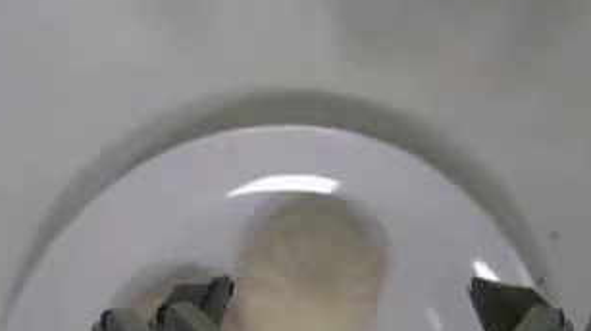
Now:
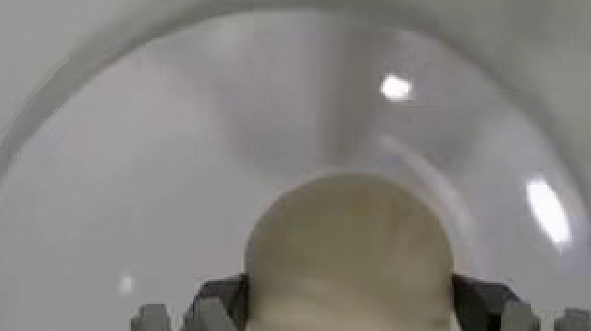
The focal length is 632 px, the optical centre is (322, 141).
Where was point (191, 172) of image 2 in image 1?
[191, 259]
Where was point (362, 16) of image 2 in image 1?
[336, 117]
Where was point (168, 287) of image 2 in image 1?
out of view
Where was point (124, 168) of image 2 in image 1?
[134, 258]
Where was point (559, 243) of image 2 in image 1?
hidden
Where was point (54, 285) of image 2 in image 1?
out of view
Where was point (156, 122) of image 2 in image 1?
[161, 217]
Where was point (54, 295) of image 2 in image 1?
out of view
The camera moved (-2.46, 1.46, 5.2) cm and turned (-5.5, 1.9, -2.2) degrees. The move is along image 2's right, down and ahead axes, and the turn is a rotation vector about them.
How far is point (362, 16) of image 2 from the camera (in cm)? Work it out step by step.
Same point in image 1: (336, 117)
Lens distortion: small
With the camera's turn undone = (336, 117) rotated by (5.5, -1.9, 2.2) degrees = (317, 56)
Shift in x = 317 - 362 = -45 px
Pixels from centre = 317 - 322 = -5 px
Depth = (focal length × move right - pixels from centre × move ahead) / shift = (632 × (-2.46) - (-5) × 5.2) / (-45) = (-1554.72 - (-26)) / (-45) = -1528.72 / (-45) = 34.0 cm
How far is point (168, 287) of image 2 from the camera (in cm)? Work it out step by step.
Same point in image 1: out of view, so can't triangulate
Estimated depth ≈ 31.6 cm
